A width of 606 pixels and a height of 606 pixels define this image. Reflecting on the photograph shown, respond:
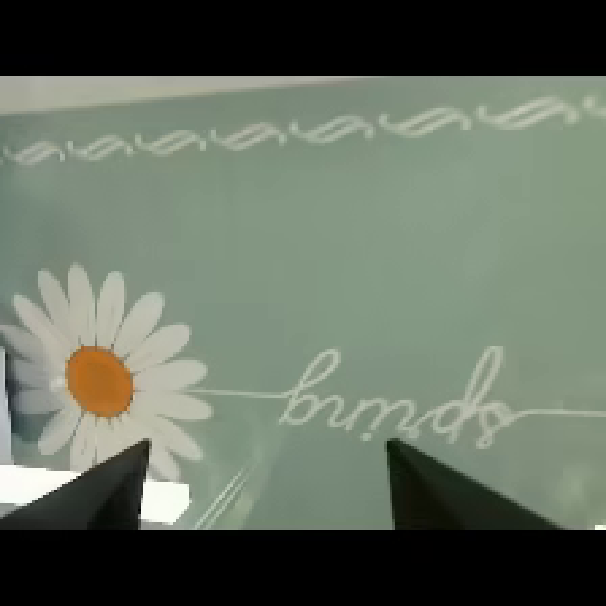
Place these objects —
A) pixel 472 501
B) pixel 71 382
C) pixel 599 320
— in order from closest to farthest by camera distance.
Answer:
pixel 472 501
pixel 599 320
pixel 71 382

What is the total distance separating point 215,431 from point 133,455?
14.4cm

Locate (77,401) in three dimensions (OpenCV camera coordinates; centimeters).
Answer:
(-10.3, 3.6, 34.4)

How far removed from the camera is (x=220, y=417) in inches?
12.47

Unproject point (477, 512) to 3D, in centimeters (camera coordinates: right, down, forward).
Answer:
(4.9, 4.0, 14.1)

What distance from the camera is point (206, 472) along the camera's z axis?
33.0 cm

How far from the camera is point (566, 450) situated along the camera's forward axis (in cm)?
26.5

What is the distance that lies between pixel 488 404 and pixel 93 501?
0.606 feet

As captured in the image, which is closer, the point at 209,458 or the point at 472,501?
the point at 472,501

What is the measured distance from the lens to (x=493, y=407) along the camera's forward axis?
269 millimetres

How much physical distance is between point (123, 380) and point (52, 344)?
0.147ft

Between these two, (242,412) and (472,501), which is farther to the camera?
(242,412)

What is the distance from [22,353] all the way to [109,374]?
0.055 metres

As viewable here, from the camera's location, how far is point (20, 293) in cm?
33.2

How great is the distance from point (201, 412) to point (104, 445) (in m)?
0.068

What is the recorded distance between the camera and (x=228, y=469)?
12.79 inches

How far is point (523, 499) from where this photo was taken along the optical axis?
0.277 m

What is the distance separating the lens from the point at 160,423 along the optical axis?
330 mm

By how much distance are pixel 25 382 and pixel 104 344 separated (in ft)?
0.201

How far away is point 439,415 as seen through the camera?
27.8cm

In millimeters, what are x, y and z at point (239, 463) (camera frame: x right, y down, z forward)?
(-12, 66, 321)

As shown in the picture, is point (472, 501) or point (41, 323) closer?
point (472, 501)

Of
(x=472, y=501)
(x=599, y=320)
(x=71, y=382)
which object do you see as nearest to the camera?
(x=472, y=501)
